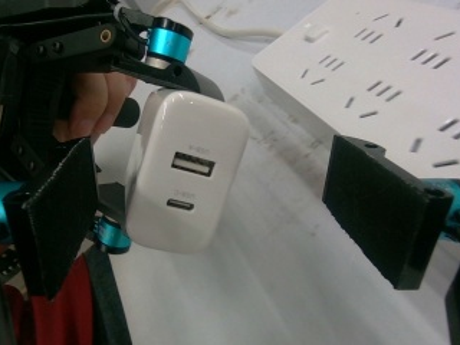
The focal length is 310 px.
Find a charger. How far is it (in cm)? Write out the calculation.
Position in the image: (187, 173)
Endpoints: (158, 249), (204, 96)
Size in pixels = sqrt((204 - 158)^2 + (249 - 96)^2) = 160 px
Actual size: about 5.3 cm
Distance = focal length * actual size / size in pixels = 310 * 5.3 / 160 = 10.3 cm
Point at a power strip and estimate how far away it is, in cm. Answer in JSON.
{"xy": [400, 65], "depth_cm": 15.8}
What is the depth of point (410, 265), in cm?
7.6
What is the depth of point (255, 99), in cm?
25.4
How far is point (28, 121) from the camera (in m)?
0.154
